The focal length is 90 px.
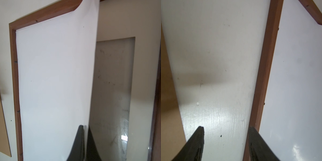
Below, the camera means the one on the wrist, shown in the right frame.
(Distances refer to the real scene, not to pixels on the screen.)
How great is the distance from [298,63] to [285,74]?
6.4 cm

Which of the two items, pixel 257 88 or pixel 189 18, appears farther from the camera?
pixel 257 88

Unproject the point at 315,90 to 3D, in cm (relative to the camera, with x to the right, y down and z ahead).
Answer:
(27.6, 3.6, 39.8)

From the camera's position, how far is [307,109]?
1.250ft

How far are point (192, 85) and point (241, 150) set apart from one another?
0.16 metres

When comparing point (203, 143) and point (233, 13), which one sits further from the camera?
point (233, 13)

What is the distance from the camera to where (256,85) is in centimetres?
18.2

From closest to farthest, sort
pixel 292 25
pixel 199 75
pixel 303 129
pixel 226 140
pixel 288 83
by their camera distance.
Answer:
pixel 199 75 < pixel 226 140 < pixel 292 25 < pixel 288 83 < pixel 303 129

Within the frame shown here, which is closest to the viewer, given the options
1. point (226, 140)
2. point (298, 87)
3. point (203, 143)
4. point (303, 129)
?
point (203, 143)

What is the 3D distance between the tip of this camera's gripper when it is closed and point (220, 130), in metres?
0.06

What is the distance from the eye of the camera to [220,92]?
13.4 cm

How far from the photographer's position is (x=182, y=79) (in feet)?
0.32

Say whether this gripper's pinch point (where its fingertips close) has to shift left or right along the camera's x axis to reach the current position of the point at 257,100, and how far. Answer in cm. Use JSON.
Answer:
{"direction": "right", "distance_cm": 4.5}

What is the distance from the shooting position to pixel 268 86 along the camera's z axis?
207 mm

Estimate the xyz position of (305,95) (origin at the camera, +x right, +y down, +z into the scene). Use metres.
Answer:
(0.215, 0.049, 0.349)

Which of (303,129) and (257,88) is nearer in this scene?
(257,88)

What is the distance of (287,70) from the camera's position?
0.806 ft

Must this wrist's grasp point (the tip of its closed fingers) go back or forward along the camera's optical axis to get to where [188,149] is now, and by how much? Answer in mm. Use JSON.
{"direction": "back", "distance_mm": 35}

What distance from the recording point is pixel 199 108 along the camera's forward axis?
0.382ft

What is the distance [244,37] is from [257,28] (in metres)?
0.03

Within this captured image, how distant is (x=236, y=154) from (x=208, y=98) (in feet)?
0.43

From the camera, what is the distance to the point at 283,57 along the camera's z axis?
0.23 meters

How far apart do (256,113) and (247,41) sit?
126 millimetres

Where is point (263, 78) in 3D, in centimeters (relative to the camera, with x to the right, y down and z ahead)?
(3.9, -0.3, 17.6)

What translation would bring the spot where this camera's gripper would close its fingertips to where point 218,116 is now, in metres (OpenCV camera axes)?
(-0.020, 0.003, 0.046)

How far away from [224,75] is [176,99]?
0.07 meters

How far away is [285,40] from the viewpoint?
218mm
